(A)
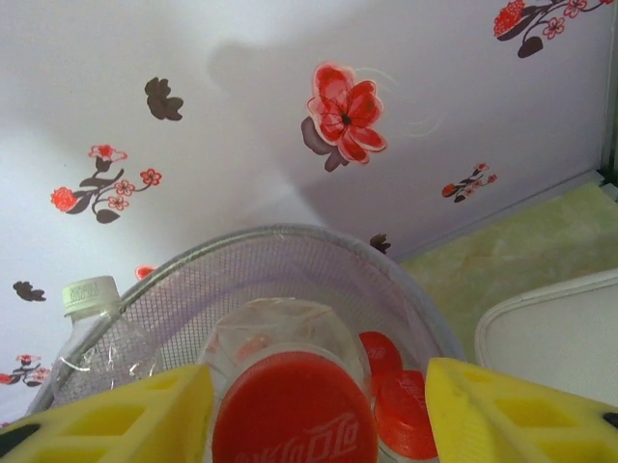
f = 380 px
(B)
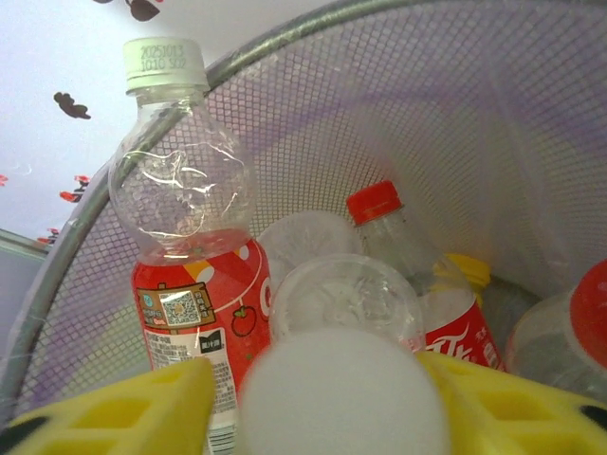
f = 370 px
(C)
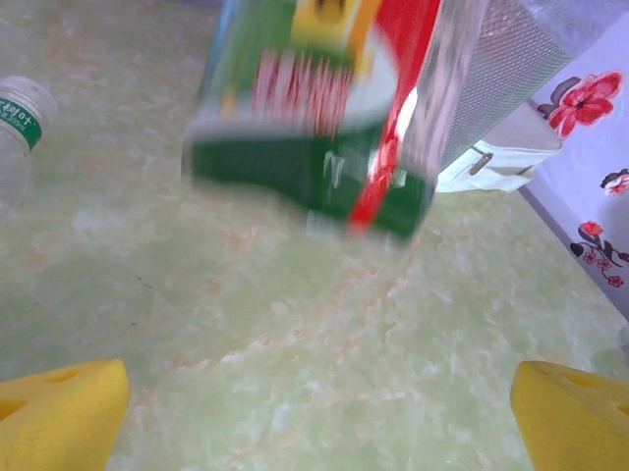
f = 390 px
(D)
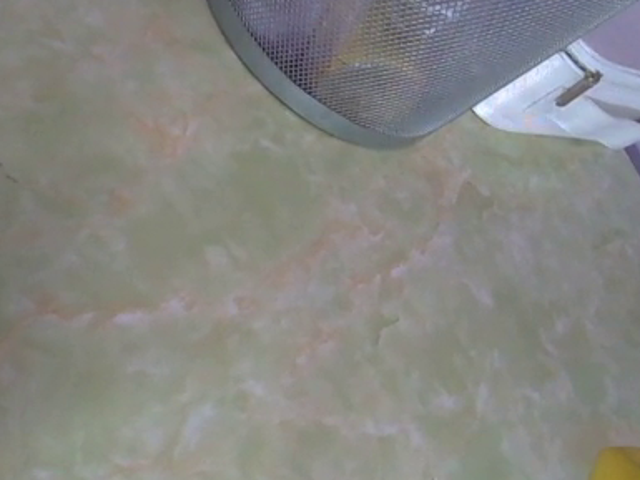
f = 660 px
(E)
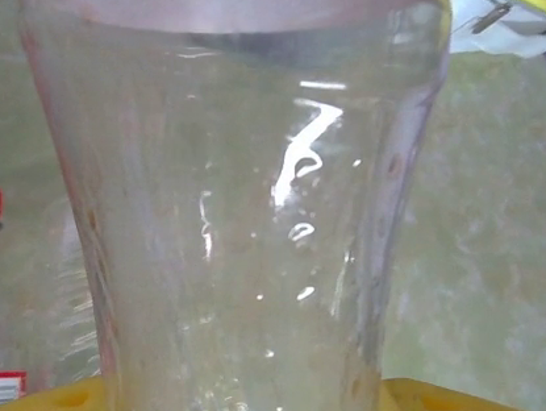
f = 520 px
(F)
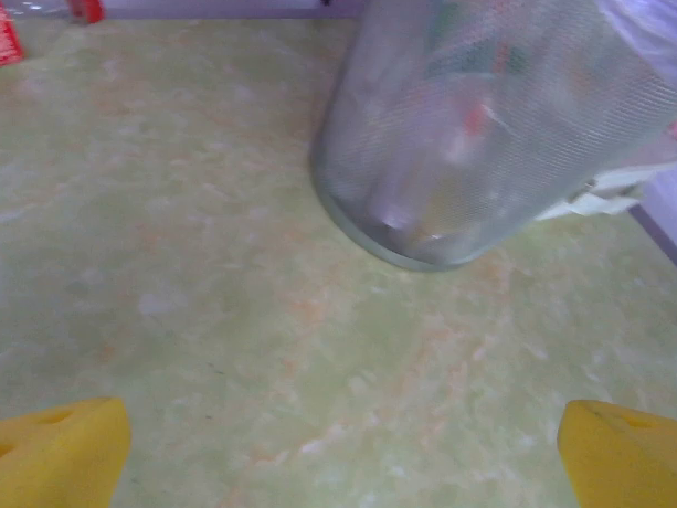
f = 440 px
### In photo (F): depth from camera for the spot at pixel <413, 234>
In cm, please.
About 36.9cm

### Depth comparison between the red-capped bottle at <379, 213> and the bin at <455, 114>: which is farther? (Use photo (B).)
The red-capped bottle

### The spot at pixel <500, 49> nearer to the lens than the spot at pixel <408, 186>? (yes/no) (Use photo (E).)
No

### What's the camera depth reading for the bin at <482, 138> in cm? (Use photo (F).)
About 27.3cm

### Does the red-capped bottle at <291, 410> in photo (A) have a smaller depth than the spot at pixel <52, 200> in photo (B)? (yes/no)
Yes

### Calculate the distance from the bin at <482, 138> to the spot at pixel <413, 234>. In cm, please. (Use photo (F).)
About 11.4cm

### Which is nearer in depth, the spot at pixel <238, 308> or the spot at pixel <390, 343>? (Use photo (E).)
The spot at pixel <238, 308>

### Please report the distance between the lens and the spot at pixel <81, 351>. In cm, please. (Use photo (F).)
About 27.4cm

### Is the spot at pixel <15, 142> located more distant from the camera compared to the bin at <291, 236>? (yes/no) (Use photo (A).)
Yes

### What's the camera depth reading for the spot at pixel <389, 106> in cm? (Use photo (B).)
About 16.9cm

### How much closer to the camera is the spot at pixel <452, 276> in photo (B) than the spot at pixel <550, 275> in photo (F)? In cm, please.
26.4cm

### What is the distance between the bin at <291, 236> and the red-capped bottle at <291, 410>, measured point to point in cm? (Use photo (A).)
About 14.7cm

